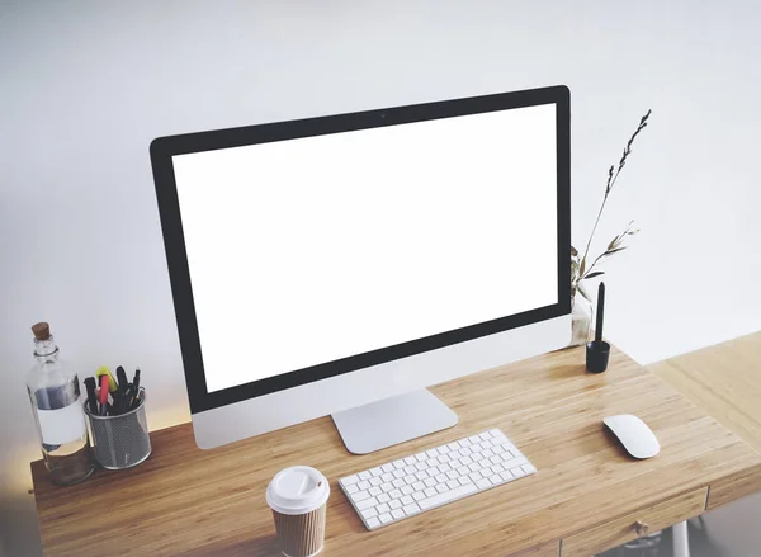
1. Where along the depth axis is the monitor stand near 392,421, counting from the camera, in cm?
203.3
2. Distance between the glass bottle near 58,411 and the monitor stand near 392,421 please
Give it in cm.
52.2
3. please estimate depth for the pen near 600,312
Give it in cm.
216.7
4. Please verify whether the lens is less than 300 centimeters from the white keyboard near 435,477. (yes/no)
Yes.
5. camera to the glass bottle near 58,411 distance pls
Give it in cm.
193.5
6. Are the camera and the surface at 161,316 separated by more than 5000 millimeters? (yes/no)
No.
